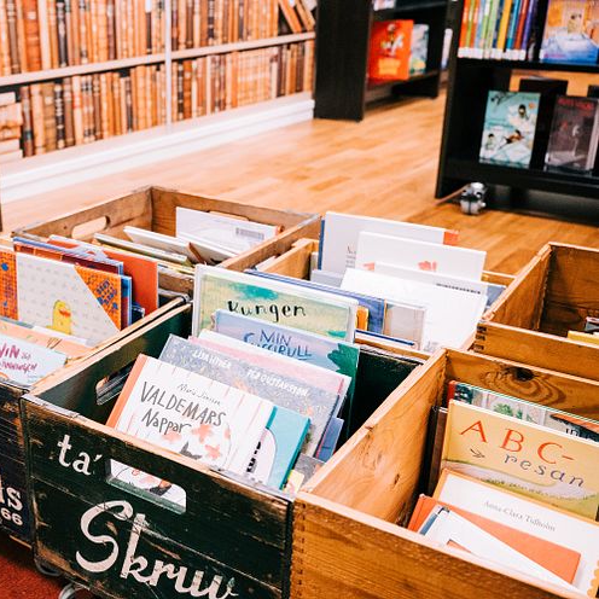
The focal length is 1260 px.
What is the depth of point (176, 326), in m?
1.972
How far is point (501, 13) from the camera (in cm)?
339.4
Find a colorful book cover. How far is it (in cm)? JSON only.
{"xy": [257, 383], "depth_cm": 176.1}
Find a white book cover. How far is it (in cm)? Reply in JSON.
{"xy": [355, 225], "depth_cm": 216.6}
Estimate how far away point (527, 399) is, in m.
1.748
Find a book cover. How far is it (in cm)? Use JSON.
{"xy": [271, 303], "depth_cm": 188.7}
